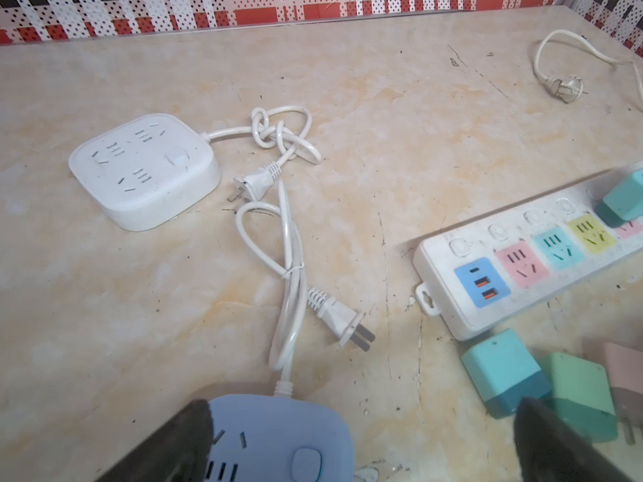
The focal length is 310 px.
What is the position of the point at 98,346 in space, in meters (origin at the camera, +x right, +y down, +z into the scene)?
(-0.153, 0.069, 0.239)

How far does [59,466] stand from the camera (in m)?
0.202

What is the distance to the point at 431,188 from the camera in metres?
0.319

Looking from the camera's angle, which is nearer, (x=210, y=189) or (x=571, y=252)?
(x=571, y=252)

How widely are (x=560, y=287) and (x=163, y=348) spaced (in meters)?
0.304

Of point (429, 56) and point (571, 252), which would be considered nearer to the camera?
point (571, 252)

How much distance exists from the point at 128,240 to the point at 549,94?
1.815ft

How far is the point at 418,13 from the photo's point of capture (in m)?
0.598

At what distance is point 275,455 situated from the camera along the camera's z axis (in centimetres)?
17.4

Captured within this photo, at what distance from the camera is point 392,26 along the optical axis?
511 mm

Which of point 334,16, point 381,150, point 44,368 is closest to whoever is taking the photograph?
point 44,368

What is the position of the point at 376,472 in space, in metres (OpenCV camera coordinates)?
(0.036, 0.136, 0.192)

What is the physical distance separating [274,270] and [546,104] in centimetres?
44.2

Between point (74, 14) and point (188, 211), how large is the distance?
0.389 m

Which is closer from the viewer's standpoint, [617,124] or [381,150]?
[381,150]

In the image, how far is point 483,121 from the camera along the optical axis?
0.381 meters

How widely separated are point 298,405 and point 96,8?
1.888 ft

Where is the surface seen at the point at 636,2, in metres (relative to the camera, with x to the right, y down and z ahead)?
(0.618, -0.439, 0.532)

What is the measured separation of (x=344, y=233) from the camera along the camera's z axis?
0.947ft

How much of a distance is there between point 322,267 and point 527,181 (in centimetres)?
25.4

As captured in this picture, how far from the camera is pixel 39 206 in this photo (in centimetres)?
30.5

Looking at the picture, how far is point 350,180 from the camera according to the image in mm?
324

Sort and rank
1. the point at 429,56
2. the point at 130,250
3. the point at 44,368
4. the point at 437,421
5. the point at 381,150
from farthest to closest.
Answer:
the point at 429,56 → the point at 381,150 → the point at 130,250 → the point at 44,368 → the point at 437,421
